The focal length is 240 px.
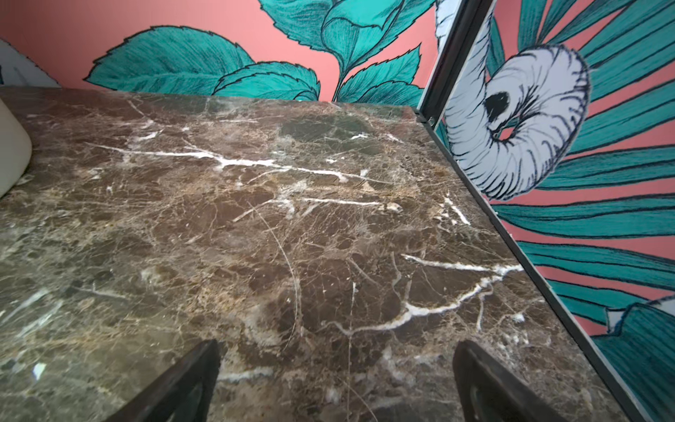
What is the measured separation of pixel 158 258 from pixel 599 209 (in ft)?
1.294

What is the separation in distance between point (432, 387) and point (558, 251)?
0.735ft

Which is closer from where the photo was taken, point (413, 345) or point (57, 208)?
point (413, 345)

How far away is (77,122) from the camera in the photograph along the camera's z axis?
0.269m

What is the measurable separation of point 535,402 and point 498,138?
356 millimetres

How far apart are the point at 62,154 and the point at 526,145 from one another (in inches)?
20.23

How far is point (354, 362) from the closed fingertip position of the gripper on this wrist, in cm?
7.5

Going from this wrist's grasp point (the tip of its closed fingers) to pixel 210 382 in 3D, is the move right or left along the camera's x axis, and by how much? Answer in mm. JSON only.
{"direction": "left", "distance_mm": 46}

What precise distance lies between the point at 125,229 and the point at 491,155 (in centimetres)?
43.7

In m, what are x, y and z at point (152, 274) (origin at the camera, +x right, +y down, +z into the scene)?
(-0.135, 0.038, 0.175)

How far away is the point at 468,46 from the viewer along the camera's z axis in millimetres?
367

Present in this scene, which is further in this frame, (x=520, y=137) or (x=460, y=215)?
(x=520, y=137)

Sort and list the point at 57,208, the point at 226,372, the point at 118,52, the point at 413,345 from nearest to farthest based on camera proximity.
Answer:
the point at 226,372
the point at 413,345
the point at 57,208
the point at 118,52

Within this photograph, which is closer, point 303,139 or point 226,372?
point 226,372

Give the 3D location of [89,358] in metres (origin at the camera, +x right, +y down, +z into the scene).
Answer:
(-0.146, 0.077, 0.139)

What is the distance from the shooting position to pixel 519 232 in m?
0.305

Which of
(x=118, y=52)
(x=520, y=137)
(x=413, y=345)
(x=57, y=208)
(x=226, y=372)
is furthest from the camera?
(x=118, y=52)

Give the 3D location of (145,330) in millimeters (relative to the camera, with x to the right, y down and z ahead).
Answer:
(-122, 67, 152)

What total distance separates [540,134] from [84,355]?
17.56 inches

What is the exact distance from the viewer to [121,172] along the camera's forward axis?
232 millimetres

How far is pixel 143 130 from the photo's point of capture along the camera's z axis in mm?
275

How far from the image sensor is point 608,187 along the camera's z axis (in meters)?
0.219

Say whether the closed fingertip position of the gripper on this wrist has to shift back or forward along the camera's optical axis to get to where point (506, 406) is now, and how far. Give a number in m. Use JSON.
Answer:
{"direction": "back", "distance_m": 0.032}

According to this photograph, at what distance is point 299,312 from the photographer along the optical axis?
0.565ft

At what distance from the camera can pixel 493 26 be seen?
33.3 centimetres

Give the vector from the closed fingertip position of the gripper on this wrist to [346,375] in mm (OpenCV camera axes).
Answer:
(9, 43, 57)

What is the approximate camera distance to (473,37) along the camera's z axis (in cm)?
35.8
